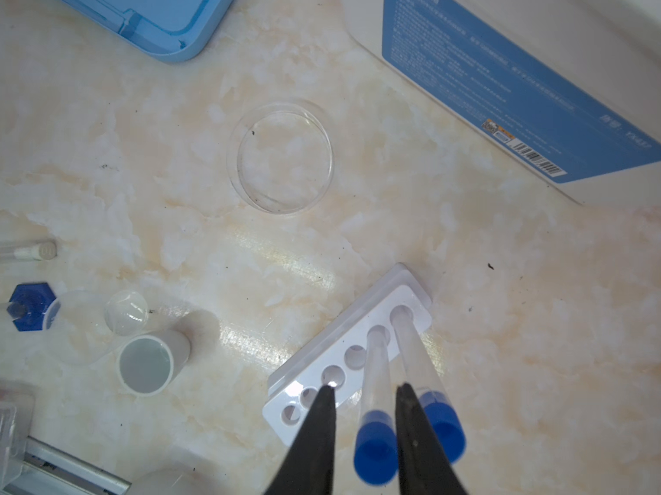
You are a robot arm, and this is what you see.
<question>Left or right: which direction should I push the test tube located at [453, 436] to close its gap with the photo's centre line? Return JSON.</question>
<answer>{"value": "left"}</answer>
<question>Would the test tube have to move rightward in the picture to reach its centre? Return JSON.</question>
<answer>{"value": "no"}</answer>
